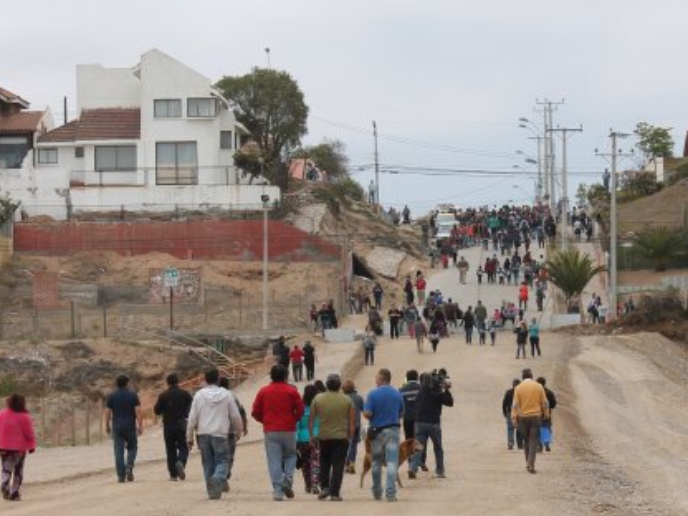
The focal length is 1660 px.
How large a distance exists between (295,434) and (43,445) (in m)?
21.0

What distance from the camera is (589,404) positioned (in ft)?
162

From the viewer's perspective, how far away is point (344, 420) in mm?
22267

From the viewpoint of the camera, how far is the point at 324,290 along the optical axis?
77.4 m

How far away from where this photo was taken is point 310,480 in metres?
23.3

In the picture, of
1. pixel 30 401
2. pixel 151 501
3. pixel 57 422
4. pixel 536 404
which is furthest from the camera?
pixel 30 401

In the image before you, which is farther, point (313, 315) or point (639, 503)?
point (313, 315)

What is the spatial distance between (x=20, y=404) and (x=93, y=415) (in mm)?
28083

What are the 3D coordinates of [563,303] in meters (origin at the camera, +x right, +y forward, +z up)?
(10.36, 78.00, -2.15)

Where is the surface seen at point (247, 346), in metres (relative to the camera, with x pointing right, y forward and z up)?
(-3.77, 64.71, -3.45)

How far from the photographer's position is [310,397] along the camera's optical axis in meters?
24.8

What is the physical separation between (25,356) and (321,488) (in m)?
41.4

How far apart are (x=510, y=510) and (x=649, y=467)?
423 inches

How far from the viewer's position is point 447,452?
113 ft

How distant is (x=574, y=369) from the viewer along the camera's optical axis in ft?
188

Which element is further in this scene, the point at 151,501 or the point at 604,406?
the point at 604,406

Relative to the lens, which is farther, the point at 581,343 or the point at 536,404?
the point at 581,343

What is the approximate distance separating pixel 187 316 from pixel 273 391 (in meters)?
49.6

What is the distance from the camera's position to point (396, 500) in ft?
74.7

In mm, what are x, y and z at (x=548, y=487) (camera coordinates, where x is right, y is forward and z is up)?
(3181, 25687, -3569)

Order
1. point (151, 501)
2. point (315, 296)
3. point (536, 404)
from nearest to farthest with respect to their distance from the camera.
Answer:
point (151, 501) < point (536, 404) < point (315, 296)

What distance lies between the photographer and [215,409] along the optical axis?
878 inches

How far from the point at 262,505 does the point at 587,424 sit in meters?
23.6
